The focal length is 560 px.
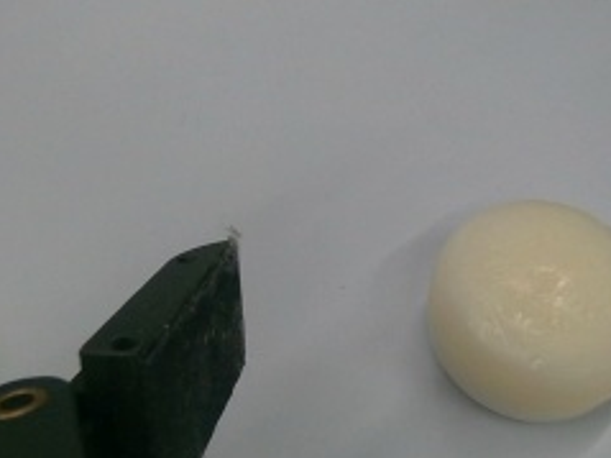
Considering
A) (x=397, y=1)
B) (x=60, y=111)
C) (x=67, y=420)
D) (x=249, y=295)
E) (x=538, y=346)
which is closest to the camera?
(x=67, y=420)

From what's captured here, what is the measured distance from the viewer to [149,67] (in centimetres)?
28.1

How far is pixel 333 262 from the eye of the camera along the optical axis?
0.204 m

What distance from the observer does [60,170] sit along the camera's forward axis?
242 millimetres

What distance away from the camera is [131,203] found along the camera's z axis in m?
0.228

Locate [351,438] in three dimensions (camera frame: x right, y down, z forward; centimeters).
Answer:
(1.4, 6.3, 16.4)

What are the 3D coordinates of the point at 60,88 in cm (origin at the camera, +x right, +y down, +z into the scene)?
(-11.2, -6.5, 27.5)

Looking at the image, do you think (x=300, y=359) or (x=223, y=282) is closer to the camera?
(x=223, y=282)

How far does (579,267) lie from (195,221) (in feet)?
0.457

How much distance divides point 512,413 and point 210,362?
0.339 ft

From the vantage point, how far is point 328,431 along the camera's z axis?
16.6cm

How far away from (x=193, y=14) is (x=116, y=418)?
0.277 m

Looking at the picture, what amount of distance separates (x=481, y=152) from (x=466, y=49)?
0.241 ft

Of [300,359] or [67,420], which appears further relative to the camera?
[300,359]

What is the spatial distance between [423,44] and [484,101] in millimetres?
51

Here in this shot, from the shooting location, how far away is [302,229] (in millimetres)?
215

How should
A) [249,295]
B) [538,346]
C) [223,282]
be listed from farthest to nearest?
[249,295] → [538,346] → [223,282]

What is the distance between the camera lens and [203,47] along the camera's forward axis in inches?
11.39

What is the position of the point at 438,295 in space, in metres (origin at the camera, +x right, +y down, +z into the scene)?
(0.040, 0.020, 0.161)

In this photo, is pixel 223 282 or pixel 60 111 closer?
pixel 223 282

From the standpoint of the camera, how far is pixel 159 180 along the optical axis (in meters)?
0.235

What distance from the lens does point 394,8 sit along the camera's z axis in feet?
0.990
